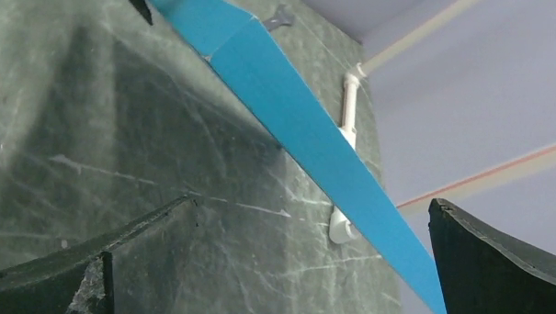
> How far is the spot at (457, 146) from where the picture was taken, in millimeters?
731 millimeters.
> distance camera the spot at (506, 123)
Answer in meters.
0.667 meters.
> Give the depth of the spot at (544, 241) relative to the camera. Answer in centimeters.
56.9 centimeters.
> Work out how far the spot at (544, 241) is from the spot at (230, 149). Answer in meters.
0.500 meters.
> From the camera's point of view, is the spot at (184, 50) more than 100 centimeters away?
No.
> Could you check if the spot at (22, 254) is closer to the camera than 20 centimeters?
No.
